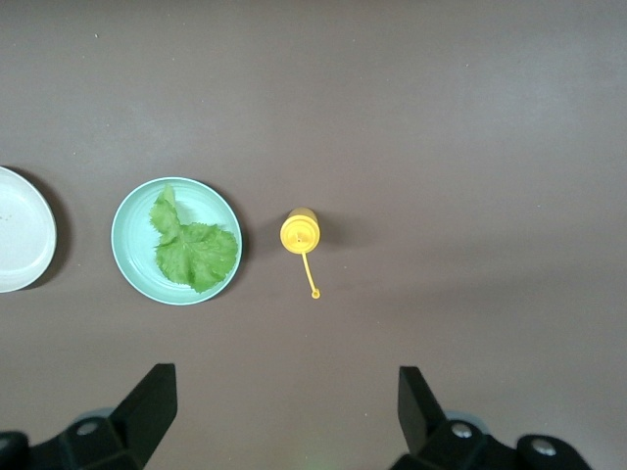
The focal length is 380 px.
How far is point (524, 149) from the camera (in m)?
0.578
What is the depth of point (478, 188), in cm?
58.8
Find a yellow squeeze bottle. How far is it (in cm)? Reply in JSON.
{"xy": [300, 231], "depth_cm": 44.7}
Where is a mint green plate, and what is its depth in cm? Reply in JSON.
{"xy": [132, 246], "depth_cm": 59.1}
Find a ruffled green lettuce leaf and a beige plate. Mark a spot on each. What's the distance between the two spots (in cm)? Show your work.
Ruffled green lettuce leaf: at (196, 250), depth ~ 58.6 cm
Beige plate: at (15, 231), depth ~ 57.7 cm
Offset in the image plane ~ 27.9 cm
Depth offset = 58.6 - 57.7 = 0.9 cm
Straight-line distance = sqrt(offset in the image plane**2 + depth offset**2) = sqrt(27.9**2 + 0.9**2) = 27.9 cm
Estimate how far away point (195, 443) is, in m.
0.665
